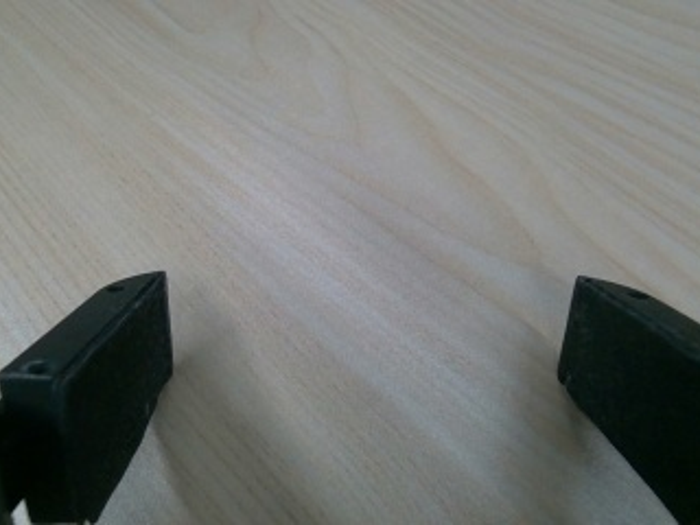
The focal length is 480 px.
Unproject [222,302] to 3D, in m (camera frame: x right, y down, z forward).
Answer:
(-0.030, 0.009, 0.108)

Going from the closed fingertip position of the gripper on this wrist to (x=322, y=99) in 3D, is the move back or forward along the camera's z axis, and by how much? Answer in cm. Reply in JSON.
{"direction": "forward", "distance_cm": 2.7}

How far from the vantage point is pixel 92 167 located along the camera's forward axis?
0.12 m

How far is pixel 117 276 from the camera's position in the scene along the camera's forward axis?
0.11 metres

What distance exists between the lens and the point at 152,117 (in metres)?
0.13

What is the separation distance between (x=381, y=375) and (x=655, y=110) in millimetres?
116

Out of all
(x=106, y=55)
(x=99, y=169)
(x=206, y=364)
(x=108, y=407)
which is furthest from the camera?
(x=106, y=55)

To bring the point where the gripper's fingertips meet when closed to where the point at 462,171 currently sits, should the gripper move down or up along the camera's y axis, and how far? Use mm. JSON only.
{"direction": "up", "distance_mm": 31}

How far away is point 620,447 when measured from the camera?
74 millimetres

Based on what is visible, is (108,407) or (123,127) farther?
(123,127)

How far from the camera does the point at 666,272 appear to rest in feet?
0.39

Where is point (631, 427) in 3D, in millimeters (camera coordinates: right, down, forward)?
(41, 24, 72)

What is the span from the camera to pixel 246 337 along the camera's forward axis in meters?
0.10

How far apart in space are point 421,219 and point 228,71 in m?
0.08

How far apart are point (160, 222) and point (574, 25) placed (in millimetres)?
147

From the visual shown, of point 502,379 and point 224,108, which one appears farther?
point 224,108

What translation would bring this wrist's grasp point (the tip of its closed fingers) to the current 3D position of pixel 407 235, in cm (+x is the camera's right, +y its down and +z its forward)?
(1.3, -1.3, 0.7)

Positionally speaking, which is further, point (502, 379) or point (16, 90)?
point (16, 90)

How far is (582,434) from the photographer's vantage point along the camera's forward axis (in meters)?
0.10

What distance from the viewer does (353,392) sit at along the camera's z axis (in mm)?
101

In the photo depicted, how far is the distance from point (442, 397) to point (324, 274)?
0.04m

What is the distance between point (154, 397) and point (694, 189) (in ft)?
0.47

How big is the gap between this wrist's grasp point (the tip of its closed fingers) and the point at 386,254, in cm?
1.2

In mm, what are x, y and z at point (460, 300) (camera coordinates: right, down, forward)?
(25, 9, 112)

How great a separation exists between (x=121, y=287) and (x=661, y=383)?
81mm

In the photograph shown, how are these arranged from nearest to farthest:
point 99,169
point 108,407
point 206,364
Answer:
point 108,407 < point 206,364 < point 99,169

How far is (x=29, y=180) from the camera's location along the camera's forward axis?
12.0 cm
